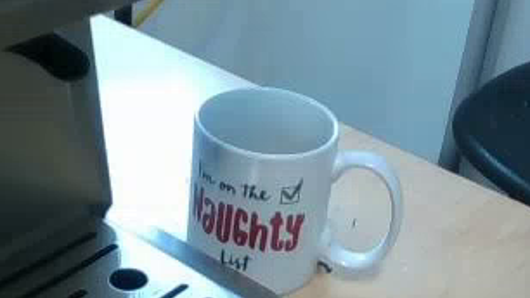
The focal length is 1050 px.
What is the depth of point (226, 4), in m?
1.54
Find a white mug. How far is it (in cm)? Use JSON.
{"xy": [265, 168], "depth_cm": 54.9}
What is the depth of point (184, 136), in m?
0.75
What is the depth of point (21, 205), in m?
0.51
